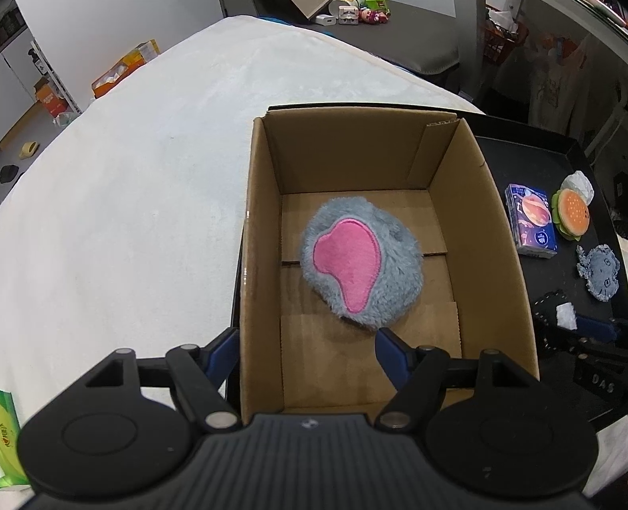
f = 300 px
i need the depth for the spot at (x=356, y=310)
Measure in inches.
6.7 in.
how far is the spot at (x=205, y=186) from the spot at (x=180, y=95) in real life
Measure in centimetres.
Estimated: 21.3 cm.
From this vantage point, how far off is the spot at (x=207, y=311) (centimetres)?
23.7 cm.
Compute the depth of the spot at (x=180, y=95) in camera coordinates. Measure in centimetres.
It's about 37.7 cm away.
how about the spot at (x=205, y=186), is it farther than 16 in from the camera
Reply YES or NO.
NO
